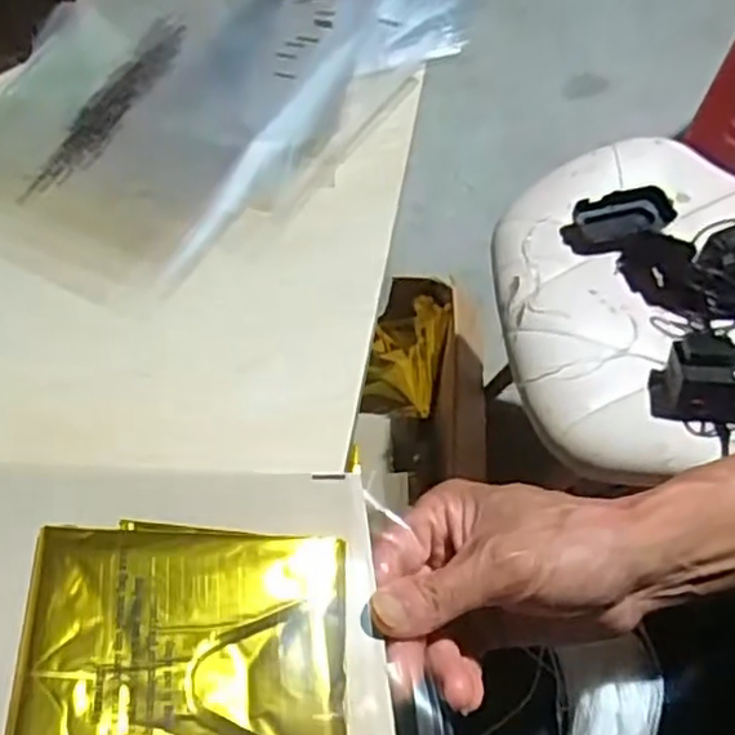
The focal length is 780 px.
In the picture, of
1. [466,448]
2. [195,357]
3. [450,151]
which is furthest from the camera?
[450,151]

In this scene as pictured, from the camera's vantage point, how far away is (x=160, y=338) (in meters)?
0.392

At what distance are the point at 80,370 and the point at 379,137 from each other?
0.230 metres

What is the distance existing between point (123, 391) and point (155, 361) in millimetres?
23

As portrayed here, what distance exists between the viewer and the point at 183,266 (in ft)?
1.388

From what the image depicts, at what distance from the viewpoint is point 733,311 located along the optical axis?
82.0 cm

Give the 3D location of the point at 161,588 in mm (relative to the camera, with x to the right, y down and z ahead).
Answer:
(-79, 84, 283)

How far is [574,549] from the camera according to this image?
31.9 centimetres

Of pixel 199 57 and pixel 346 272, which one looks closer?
pixel 346 272

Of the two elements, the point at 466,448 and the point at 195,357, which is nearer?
the point at 195,357

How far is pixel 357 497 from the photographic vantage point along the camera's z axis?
33.6 centimetres

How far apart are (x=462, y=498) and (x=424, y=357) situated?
40.17 inches

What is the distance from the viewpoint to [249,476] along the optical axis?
33.4 centimetres

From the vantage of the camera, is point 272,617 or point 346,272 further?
point 346,272

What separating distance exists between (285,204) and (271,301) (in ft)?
0.242

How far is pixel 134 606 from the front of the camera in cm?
27.6

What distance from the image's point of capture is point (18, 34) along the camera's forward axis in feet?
1.808

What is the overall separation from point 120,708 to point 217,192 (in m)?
0.299

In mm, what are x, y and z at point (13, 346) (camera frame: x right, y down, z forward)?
(-183, -11, 390)

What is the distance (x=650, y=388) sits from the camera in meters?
0.799

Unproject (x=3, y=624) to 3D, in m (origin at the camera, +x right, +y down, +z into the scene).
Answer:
(-0.137, 0.096, 0.269)

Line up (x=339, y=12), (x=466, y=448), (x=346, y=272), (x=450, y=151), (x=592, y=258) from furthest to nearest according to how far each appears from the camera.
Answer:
(x=450, y=151), (x=466, y=448), (x=592, y=258), (x=339, y=12), (x=346, y=272)

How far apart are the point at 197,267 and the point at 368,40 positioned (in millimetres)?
206
